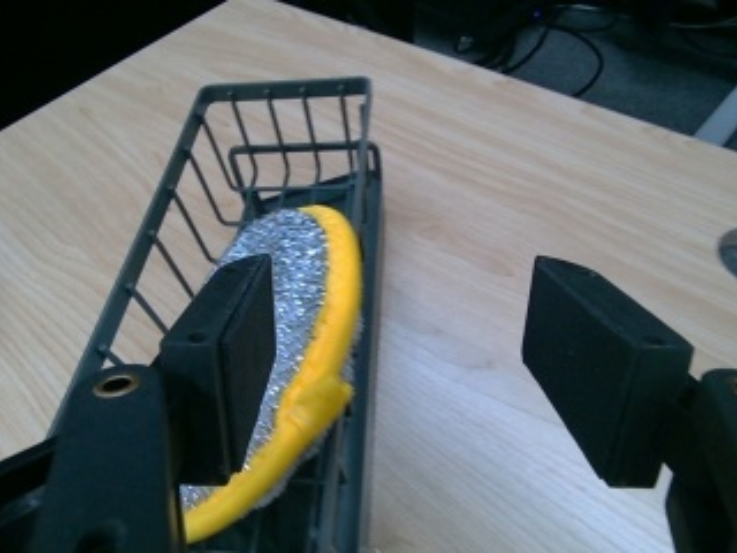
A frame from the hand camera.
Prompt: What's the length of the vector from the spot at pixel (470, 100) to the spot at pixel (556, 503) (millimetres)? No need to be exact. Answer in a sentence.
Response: The distance from the spot at pixel (470, 100) to the spot at pixel (556, 503) is 301 mm.

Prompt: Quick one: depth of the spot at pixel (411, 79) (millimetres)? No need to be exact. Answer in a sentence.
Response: The depth at the spot at pixel (411, 79) is 427 mm.

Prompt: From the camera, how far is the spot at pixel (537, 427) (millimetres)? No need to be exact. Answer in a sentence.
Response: From the lens, the spot at pixel (537, 427) is about 244 mm away.

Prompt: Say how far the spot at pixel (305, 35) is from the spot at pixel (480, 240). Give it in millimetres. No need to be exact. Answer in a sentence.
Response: The spot at pixel (305, 35) and the spot at pixel (480, 240) sit about 303 mm from each other.

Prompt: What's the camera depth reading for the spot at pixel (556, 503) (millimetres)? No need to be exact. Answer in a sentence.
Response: From the viewpoint of this photo, the spot at pixel (556, 503) is 223 mm away.

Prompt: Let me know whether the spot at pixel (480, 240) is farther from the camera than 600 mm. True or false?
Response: false

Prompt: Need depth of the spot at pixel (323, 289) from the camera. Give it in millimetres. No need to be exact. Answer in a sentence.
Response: Seen from the camera, the spot at pixel (323, 289) lies at a depth of 147 mm.

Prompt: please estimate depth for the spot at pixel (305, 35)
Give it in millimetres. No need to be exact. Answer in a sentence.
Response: Measured from the camera, the spot at pixel (305, 35) is 487 mm away.

